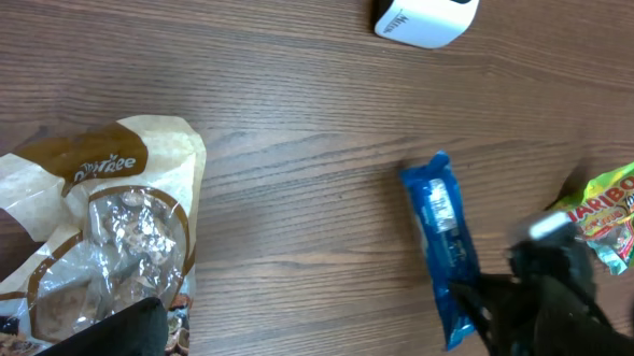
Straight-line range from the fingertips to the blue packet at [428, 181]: 26.4 centimetres.
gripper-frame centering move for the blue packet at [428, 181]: Right: 8.2 centimetres and down: 6.6 centimetres.
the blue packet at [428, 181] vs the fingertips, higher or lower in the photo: Higher.
